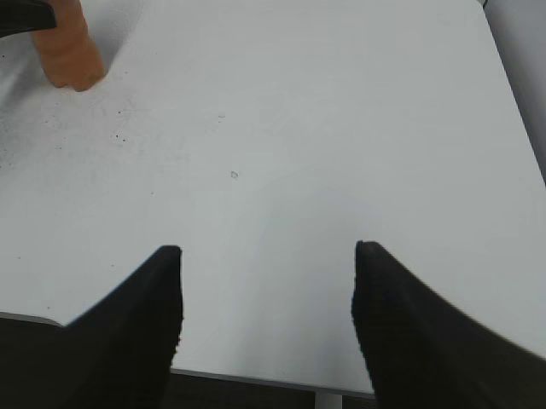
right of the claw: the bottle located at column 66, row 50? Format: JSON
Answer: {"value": false}
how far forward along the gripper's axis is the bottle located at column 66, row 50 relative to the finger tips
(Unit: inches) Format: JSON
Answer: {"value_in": 13.9}
